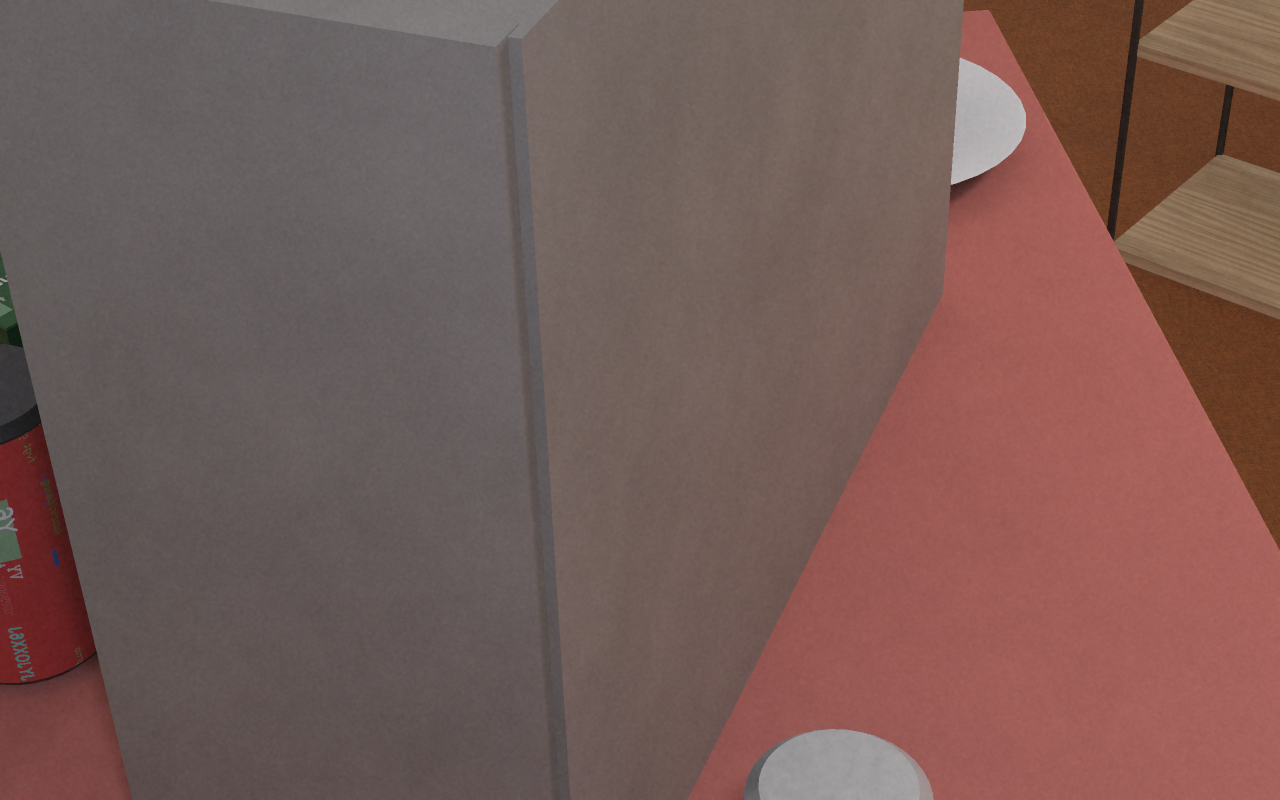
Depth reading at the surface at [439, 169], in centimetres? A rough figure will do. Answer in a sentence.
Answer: The surface at [439, 169] has a depth from the camera of 51 centimetres.
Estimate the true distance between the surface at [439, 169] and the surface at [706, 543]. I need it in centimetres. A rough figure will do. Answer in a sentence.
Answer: Measured in 3D, the distance from the surface at [439, 169] to the surface at [706, 543] is 25 centimetres.
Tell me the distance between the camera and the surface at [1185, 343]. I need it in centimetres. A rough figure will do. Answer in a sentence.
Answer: From the look of it, the surface at [1185, 343] is 249 centimetres from the camera.
